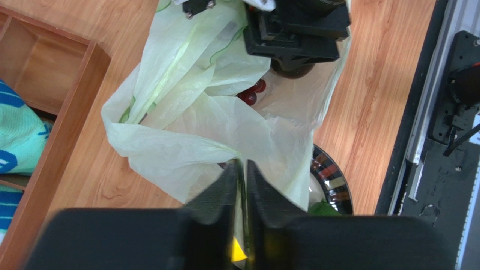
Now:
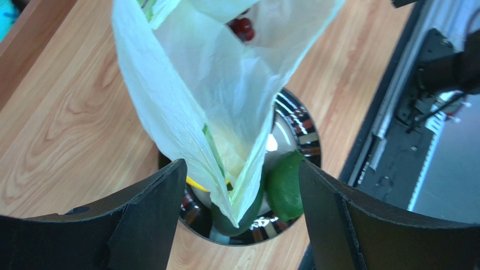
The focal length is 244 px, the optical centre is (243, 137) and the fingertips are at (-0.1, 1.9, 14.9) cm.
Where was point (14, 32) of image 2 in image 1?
[49, 147]
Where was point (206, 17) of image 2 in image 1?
[220, 97]
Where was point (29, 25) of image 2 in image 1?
[59, 137]
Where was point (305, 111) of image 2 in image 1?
[328, 156]
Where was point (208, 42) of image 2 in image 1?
[229, 119]
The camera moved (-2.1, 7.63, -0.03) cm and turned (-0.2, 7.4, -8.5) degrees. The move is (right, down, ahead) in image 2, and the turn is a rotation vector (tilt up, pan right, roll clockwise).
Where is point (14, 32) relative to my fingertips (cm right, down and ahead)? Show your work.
Same point in image 1: (49, 147)
Lens distortion: small
With the camera's turn undone = (49, 147) rotated by (0.2, -7.4, 8.5) degrees = (-8, 112)
Parallax in y = 112 - 32 = 80 px
Pixels from centre = 112 - 137 = -25 px
Depth = (focal length * move down - pixels from centre * move ahead) / parallax = (244 * 7.63 - (-25) * (-0.03)) / 80 = (1861.72 - 0.75) / 80 = 1860.97 / 80 = 23.3 cm
Right of the camera ≈ -22.1 cm
Down from the camera ≈ -10.1 cm
Offset = (right, down, depth) - fingertips = (-22.1, -10.1, 23.3) - (-0.1, 1.9, 14.9) = (-22.0, -12.0, 8.4) cm
Between the fingers? no
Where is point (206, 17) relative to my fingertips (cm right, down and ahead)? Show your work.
Same point in image 1: (220, 97)
Lens distortion: small
With the camera's turn undone = (220, 97) rotated by (0.2, -7.4, 8.5) degrees = (194, 90)
Parallax in y = 90 - 17 = 73 px
Pixels from centre = 90 - 137 = -47 px
Depth = (focal length * move down - pixels from centre * move ahead) / parallax = (244 * 7.63 - (-47) * (-0.03)) / 73 = (1861.72 - 1.41) / 73 = 1860.31 / 73 = 25.5 cm
Right of the camera = (x - centre x) * depth / focal length = (206 - 243) * 25.5 / 244 = -3.9 cm
Down from the camera = (y - centre y) * depth / focal length = (17 - 137) * 25.5 / 244 = -12.5 cm
Offset = (right, down, depth) - fingertips = (-3.9, -12.5, 25.5) - (-0.1, 1.9, 14.9) = (-3.8, -14.4, 10.6) cm
Between the fingers? no
